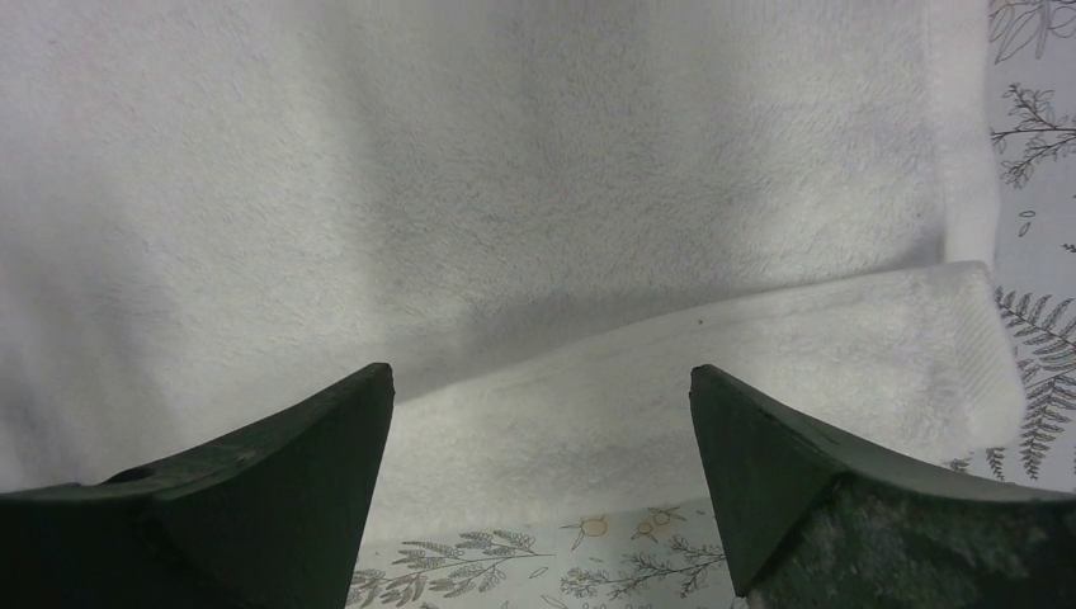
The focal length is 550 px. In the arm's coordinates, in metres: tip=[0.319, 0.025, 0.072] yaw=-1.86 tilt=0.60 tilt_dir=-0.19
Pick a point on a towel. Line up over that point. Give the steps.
Towel: pixel (330, 184)
Where the gripper would land: (554, 305)
Gap right in the picture ≈ -0.086 m
Gap up in the picture ≈ 0.046 m
Picture right, in the arm's axes = (cos(yaw), sin(yaw)) = (cos(-1.86), sin(-1.86)) = (-0.285, -0.958)
Picture up, in the arm's axes = (-sin(yaw), cos(yaw)) = (0.958, -0.285)
Move = gap right × picture right + gap up × picture up = -0.086 × (-0.285, -0.958) + 0.046 × (0.958, -0.285) = (0.069, 0.069) m
Target = tip + move = (0.319, 0.025) + (0.069, 0.069) = (0.388, 0.094) m
Distance to move = √(0.069² + 0.069²) = 0.098 m
Lined up before the move (within 0.02 m)? 0.098 ≥ 0.02, so no
